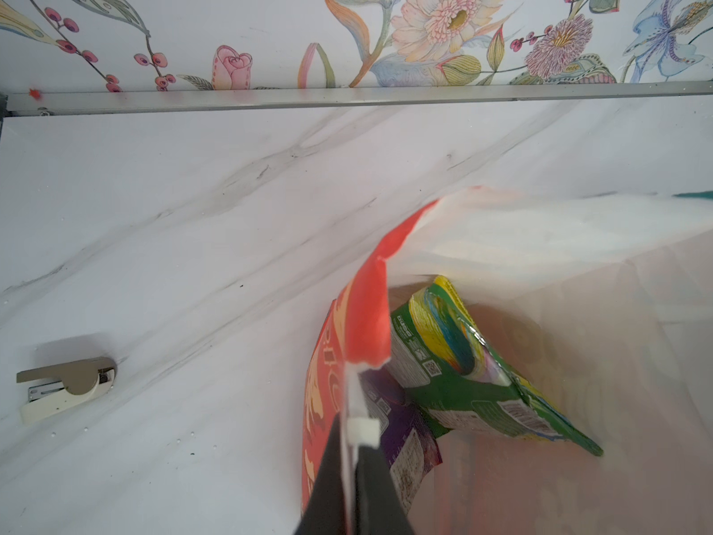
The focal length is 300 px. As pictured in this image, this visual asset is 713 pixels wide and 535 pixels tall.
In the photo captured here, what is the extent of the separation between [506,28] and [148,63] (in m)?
0.433

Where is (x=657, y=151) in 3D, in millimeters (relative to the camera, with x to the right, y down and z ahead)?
(444, -160, 444)

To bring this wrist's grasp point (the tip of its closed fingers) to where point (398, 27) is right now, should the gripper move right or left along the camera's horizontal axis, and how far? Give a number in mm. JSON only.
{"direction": "right", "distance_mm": 50}

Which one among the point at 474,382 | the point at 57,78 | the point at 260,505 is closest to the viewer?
the point at 474,382

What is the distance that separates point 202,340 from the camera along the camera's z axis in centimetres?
29.3

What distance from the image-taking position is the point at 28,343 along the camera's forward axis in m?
0.271

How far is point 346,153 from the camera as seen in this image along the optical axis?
364 mm

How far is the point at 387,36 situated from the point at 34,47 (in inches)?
14.67

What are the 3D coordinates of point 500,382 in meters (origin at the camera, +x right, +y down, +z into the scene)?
(0.075, 0.056, 0.160)

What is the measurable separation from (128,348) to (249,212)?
0.550 feet

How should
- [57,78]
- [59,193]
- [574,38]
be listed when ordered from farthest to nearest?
[574,38]
[57,78]
[59,193]

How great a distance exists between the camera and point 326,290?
32.1 centimetres

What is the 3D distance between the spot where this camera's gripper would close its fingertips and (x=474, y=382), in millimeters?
109

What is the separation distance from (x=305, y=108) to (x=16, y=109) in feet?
1.055

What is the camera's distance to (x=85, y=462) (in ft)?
0.846

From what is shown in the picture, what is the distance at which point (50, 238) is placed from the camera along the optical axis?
294mm

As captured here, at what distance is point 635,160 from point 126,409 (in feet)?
2.243

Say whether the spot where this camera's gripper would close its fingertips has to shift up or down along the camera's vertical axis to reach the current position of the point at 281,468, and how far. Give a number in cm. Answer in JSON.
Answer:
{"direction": "down", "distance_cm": 12.5}

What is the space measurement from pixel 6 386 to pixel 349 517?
1.203 ft

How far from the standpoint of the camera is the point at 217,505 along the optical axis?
26.5 centimetres

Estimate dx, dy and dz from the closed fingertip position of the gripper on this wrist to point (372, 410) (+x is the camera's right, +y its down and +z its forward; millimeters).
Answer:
(13, 54, 135)

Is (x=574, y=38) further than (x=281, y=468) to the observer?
Yes

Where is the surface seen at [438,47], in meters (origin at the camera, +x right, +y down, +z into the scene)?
(0.104, -0.263, 0.379)

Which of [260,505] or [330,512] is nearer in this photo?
[330,512]

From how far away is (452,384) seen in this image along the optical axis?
19.7cm

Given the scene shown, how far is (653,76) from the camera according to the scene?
1.649 feet

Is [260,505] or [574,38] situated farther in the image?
[574,38]
